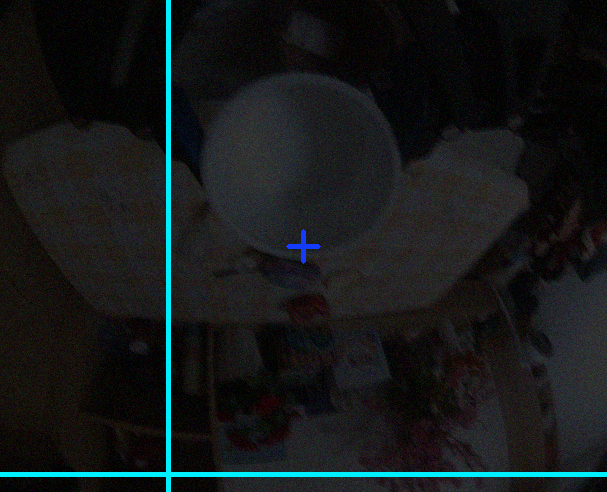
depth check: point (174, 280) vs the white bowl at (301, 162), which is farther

Point (174, 280)

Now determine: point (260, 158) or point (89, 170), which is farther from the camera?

Point (89, 170)

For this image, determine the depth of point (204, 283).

52.0 centimeters

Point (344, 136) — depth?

11.5 centimeters

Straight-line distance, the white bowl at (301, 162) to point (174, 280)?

48.2 centimeters

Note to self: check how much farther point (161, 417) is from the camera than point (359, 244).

17.9 centimeters

